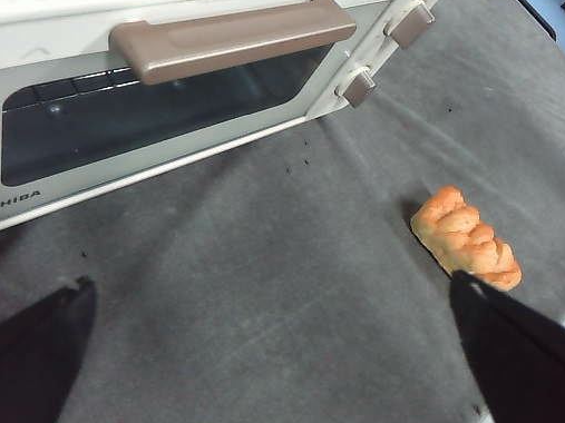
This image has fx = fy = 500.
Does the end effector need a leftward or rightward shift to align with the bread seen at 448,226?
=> right
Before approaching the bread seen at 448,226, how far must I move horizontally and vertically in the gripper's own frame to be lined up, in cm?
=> 15.4 centimeters right / 13.8 centimeters down
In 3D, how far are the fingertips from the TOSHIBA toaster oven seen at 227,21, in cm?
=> 15.4 centimeters
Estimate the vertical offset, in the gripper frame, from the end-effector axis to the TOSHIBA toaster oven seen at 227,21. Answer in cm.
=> 5.1 centimeters up
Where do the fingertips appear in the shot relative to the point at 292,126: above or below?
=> below
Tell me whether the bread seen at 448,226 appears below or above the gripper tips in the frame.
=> above
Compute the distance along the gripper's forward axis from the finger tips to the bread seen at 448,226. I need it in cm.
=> 30.1 centimeters
